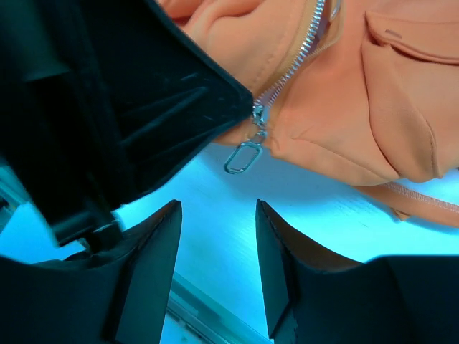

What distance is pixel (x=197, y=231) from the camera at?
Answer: 31.6 centimeters.
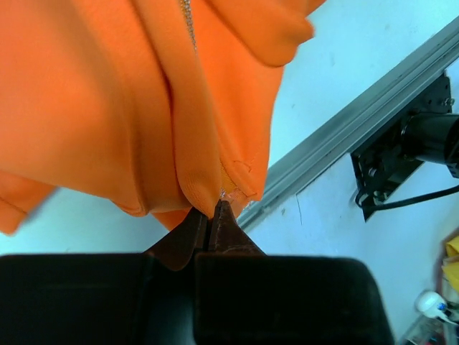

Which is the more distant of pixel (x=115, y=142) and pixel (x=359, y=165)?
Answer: Pixel (x=359, y=165).
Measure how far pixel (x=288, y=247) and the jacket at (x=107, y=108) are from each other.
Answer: 25.8 centimeters.
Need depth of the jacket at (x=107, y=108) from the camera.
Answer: 14.9 centimeters.
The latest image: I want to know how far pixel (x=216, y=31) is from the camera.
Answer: 18.0 centimeters.
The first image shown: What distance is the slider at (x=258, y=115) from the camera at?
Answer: 14.8 centimeters.
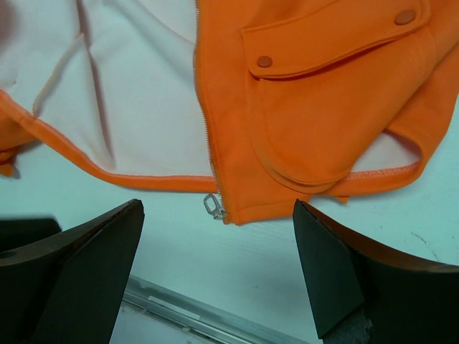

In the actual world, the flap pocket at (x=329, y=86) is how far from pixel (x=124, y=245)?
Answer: 22.9 centimeters.
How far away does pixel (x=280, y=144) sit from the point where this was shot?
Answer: 26.8 centimeters.
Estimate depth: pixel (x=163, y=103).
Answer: 35.7 centimeters.
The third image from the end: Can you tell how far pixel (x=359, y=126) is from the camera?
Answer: 18.1 centimeters.
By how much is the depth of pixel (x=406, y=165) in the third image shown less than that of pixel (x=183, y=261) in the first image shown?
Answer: 6.1 centimeters.
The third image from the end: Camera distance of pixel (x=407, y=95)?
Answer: 18.5 centimeters.
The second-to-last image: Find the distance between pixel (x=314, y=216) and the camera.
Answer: 33.9 centimeters.
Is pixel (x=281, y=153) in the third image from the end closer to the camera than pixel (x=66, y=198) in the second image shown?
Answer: Yes.
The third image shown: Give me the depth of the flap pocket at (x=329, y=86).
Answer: 26.2 centimeters.
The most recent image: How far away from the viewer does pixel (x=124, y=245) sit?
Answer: 12.3 centimeters.
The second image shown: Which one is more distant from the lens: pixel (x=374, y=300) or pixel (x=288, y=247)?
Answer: Pixel (x=288, y=247).
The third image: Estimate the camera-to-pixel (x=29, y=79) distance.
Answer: 37.6 centimeters.
